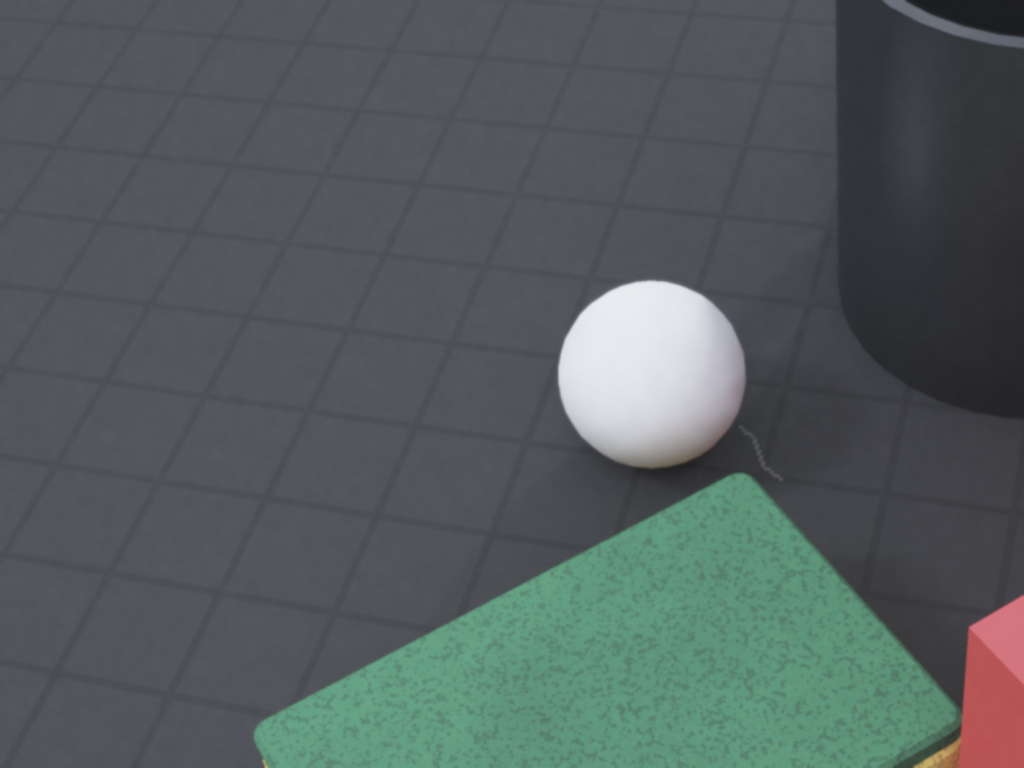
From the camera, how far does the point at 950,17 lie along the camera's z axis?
1.417 feet

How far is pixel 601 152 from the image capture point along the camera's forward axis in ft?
1.612

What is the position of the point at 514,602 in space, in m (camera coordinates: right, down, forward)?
(0.000, 0.041, 0.357)

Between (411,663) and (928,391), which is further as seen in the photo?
(928,391)

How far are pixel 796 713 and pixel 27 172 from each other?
0.927 ft

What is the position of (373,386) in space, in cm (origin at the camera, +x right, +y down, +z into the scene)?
(-3.2, 0.1, 44.5)

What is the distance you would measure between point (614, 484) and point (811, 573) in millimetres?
71

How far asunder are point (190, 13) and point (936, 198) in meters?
0.263

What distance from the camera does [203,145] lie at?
0.515 metres

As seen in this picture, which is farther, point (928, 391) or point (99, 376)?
point (99, 376)

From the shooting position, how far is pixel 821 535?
0.398 metres

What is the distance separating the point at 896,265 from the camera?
401mm

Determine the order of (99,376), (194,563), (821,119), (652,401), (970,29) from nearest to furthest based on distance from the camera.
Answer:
(970,29) < (652,401) < (194,563) < (99,376) < (821,119)

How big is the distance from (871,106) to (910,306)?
4.8cm

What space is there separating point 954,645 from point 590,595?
0.076 metres

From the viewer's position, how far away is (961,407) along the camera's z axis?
0.416 meters

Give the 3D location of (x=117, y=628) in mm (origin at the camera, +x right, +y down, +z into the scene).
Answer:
(-84, 52, 405)

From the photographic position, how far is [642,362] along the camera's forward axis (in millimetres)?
389

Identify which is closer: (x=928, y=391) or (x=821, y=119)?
(x=928, y=391)

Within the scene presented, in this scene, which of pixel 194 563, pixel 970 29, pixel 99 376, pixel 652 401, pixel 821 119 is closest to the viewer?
pixel 970 29

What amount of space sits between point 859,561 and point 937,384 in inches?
1.90

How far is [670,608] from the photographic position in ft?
1.153

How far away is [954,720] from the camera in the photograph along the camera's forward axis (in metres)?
0.328
